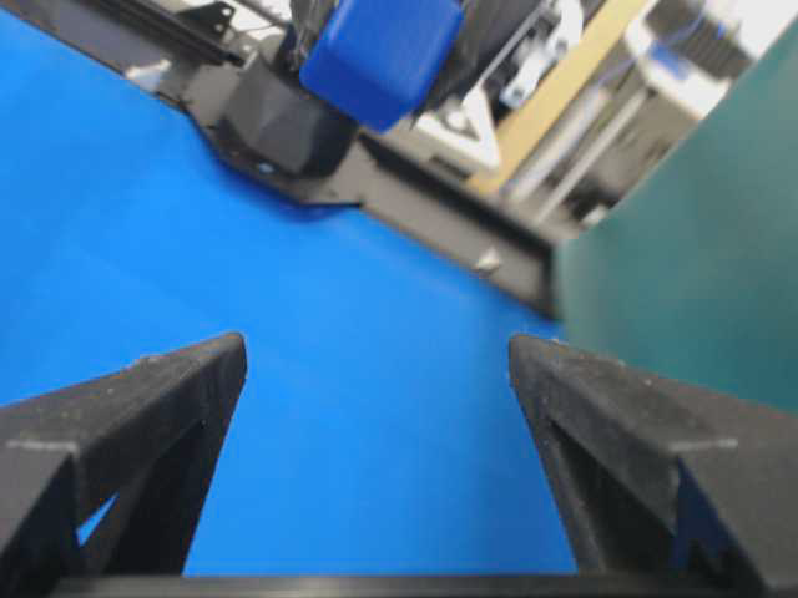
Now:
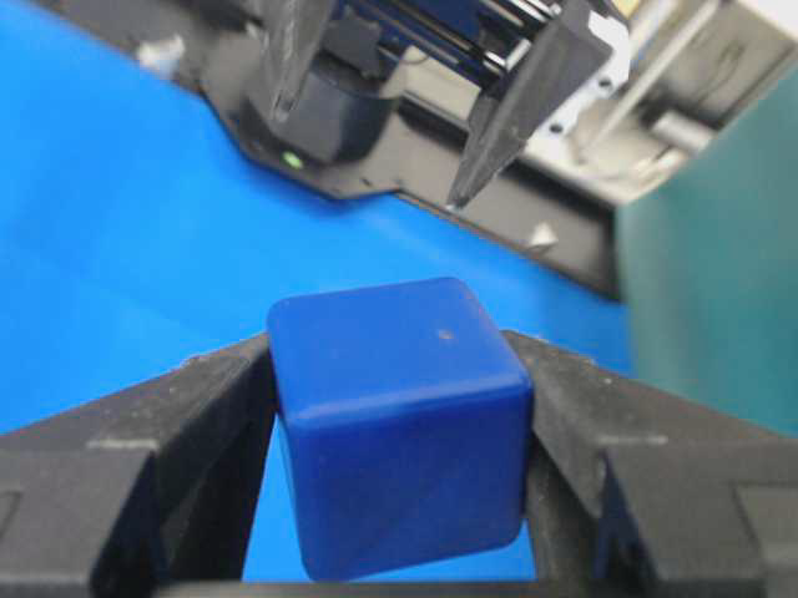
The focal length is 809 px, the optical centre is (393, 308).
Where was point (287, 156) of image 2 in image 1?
[259, 163]
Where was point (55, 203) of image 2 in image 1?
[47, 179]
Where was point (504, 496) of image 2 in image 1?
moved
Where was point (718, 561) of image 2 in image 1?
on the gripper
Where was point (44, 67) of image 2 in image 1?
[40, 69]
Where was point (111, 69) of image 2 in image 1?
[101, 78]
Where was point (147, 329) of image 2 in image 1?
[130, 294]
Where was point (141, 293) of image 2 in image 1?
[125, 263]
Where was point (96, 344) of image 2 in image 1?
[82, 300]
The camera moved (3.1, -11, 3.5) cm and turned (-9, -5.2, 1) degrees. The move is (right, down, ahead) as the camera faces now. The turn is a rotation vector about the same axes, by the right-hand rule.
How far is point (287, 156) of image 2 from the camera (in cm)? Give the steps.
Same point in image 1: (259, 163)
Lens distortion: small
Without the rotation = (259, 163) rotated by (9, 5.2, -1) degrees = (326, 31)
Shift in y = 31 − 156 = -125 px
Pixels from centre = 31 − 308 = -277 px
Depth = (focal length × move down − pixels from centre × move ahead) ÷ shift = (809 × (-11) − (-277) × 3.5) ÷ (-125) = (-8899 − (-969.5)) ÷ (-125) = -7929.5 ÷ (-125) = 63.4 cm
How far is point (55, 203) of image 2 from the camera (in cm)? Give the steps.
Same point in image 1: (47, 179)
Lens distortion: small
Without the rotation = (47, 179) rotated by (9, 5.2, -1) degrees = (117, 57)
Shift in y = 57 − 203 = -146 px
Pixels from centre = 57 − 308 = -251 px
Depth = (focal length × move down − pixels from centre × move ahead) ÷ shift = (809 × (-11) − (-251) × 3.5) ÷ (-146) = (-8899 − (-878.5)) ÷ (-146) = -8020.5 ÷ (-146) = 54.9 cm
